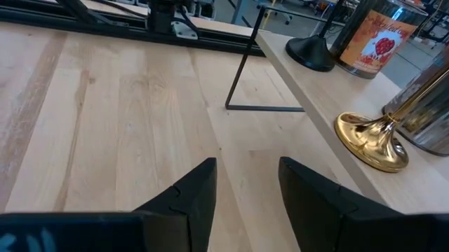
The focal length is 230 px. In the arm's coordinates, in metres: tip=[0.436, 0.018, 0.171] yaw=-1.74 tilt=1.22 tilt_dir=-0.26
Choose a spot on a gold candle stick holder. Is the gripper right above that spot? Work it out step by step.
Gold candle stick holder: at (365, 134)
Where the gripper would land: below the image
Error right in the image ≈ 0.115 m
Error up in the image ≈ 0.070 m
Image right, in the arm's axes = (cos(yaw), sin(yaw)) = (cos(-1.74), sin(-1.74)) = (-0.168, -0.986)
Image up, in the arm's axes = (-sin(yaw), cos(yaw)) = (0.986, -0.168)
Move = error right × image right + error up × image up = 0.115 × (-0.168, -0.986) + 0.070 × (0.986, -0.168) = (0.050, -0.125) m
New position = tip + move = (0.436, 0.018) + (0.050, -0.125) = (0.486, -0.107) m
Distance to move = √(0.050² + (-0.125)²) = 0.135 m
Lined up (within 0.02 m)? 0.135 ≥ 0.02, so no
